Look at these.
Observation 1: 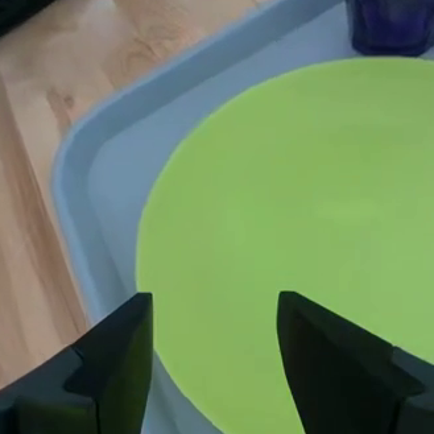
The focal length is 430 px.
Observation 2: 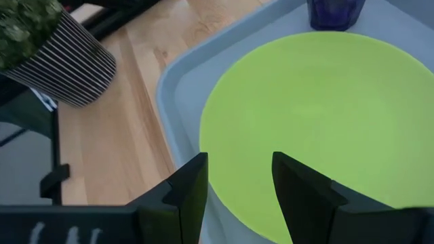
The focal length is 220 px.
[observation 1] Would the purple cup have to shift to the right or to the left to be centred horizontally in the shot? left
